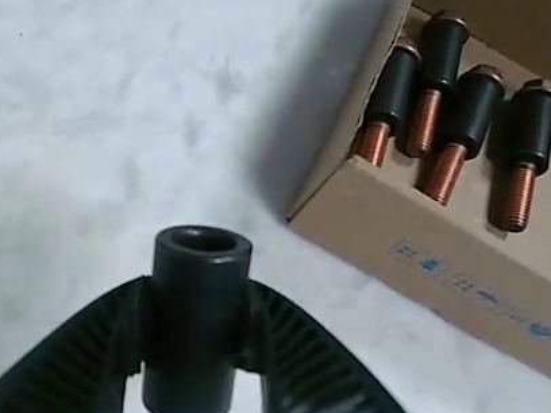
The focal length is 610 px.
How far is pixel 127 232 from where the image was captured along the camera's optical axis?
21.6cm

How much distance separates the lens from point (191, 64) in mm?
254

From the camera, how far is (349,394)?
99mm

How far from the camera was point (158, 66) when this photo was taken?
9.82 inches

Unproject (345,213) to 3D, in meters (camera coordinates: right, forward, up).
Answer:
(0.023, 0.207, -0.002)

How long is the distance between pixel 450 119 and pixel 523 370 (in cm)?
9.9

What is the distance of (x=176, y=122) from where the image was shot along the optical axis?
9.47 inches

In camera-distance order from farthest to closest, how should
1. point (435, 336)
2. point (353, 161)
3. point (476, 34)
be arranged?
1. point (476, 34)
2. point (435, 336)
3. point (353, 161)

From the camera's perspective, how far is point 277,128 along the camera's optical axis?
0.252 metres

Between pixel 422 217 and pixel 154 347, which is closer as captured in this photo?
pixel 154 347

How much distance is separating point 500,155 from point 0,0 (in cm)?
21.8

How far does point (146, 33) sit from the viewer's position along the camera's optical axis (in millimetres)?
255

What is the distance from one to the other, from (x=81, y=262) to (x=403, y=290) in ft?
0.380

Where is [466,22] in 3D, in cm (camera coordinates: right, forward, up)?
(8.5, 28.5, 8.3)

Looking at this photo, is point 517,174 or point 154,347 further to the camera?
point 517,174

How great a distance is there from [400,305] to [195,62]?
12.8 centimetres

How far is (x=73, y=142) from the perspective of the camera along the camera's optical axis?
22.4 cm

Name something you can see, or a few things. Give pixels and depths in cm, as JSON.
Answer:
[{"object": "box", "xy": [420, 234], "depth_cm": 19.6}, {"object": "black sleeve", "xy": [199, 320], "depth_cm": 12.2}]
